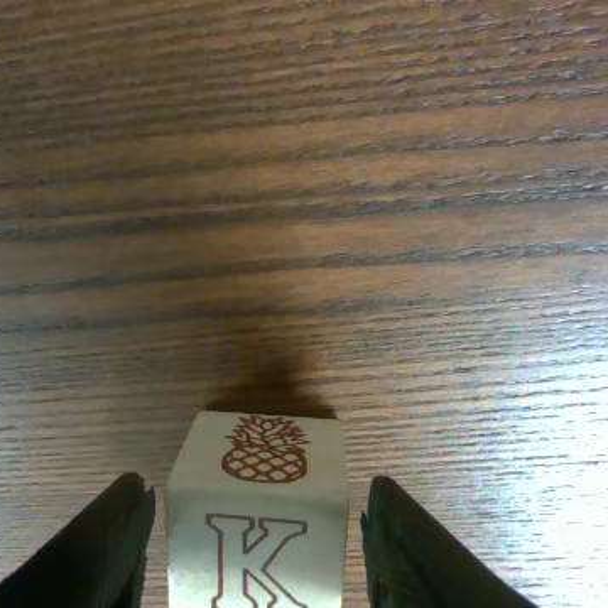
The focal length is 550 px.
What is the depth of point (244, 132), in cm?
10.3
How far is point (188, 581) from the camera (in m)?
0.090
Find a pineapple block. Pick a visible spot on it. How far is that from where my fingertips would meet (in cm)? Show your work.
Where the fingertips would meet: at (252, 503), depth ~ 9.5 cm
Pineapple block: at (255, 480), depth ~ 9.1 cm
Ahead = object depth - fingertip depth = 9.1 - 9.5 = -0.4 cm
Right of the fingertips ~ 0.1 cm
Down from the fingertips ~ -0.5 cm
Distance = sqrt(ahead**2 + right**2 + down**2) = sqrt((-0.4)**2 + 0.1**2 + (-0.5)**2) = 0.6 cm
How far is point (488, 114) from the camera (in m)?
0.098
